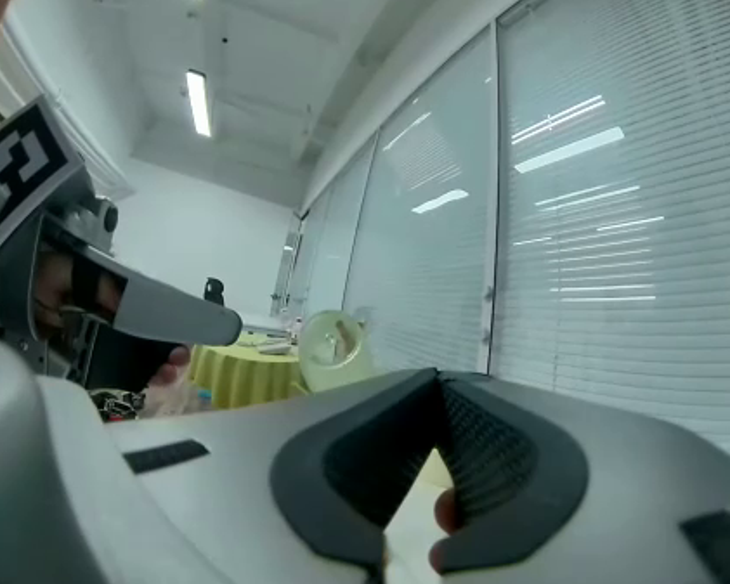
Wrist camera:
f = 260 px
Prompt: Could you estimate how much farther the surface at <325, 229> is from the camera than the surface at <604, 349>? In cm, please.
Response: 198.6

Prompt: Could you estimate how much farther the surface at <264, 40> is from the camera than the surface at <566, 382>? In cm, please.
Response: 145.1

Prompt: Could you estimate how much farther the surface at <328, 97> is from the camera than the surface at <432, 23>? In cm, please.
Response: 124.5

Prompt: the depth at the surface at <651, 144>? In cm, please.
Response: 23.8

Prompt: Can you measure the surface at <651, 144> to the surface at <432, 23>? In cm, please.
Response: 178.5

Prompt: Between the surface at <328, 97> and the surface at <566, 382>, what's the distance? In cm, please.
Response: 310.5

